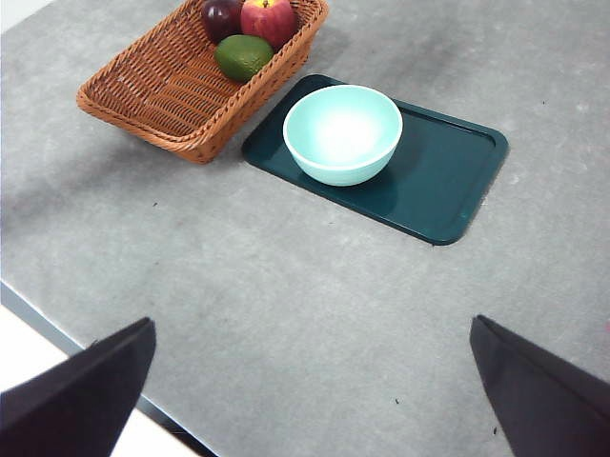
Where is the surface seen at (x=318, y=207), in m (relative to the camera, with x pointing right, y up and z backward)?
(0.006, 0.021, -0.454)

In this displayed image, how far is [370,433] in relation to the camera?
1.082ft

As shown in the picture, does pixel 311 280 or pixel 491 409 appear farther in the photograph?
pixel 311 280

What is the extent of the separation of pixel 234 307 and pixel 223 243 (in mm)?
74

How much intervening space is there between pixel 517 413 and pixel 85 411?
96 millimetres

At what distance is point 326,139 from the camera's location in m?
0.478

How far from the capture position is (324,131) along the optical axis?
0.478 metres

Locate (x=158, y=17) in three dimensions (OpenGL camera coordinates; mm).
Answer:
(-244, 333, -684)

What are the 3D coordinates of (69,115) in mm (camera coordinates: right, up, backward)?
(-323, 149, -574)

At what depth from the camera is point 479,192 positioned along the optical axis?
0.434 meters

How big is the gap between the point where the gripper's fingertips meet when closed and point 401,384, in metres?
0.255

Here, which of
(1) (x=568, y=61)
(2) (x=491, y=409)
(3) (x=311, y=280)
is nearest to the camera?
(2) (x=491, y=409)

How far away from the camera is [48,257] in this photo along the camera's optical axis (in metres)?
0.450

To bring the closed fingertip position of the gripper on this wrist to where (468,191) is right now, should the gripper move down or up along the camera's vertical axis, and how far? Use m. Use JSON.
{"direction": "up", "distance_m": 0.066}

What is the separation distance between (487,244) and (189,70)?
439mm

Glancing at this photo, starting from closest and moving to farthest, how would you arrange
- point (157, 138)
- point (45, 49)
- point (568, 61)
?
point (157, 138) → point (568, 61) → point (45, 49)

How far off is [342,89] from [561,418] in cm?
42.7

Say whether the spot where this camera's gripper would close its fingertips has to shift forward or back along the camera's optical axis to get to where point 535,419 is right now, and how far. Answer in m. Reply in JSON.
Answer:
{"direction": "back", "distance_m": 0.030}

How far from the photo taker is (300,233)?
1.434 ft

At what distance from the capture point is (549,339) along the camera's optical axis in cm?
35.5

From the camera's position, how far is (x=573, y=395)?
80 mm

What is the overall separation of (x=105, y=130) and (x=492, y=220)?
1.549 feet

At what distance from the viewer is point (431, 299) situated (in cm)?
38.4

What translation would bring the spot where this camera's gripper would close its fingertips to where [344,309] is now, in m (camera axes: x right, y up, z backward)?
(0.028, -0.045, -0.264)

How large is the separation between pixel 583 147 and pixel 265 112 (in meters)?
0.362

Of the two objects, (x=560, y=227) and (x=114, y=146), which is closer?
(x=560, y=227)

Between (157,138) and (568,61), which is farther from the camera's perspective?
(568,61)
